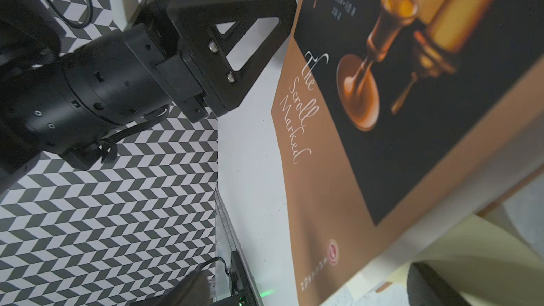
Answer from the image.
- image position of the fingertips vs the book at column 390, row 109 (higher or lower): Lower
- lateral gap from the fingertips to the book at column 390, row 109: 0.032 metres to the right
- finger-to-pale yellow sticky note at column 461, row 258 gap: 0.064 metres
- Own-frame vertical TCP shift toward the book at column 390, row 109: Up
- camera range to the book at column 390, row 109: 0.072 metres
